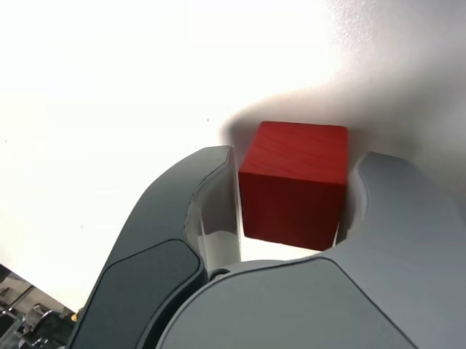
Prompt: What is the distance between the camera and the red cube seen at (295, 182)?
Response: That's 10.1 cm.

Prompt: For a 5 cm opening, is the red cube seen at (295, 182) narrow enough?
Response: yes

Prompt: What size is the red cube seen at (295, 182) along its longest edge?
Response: It measures roughly 5.4 cm.

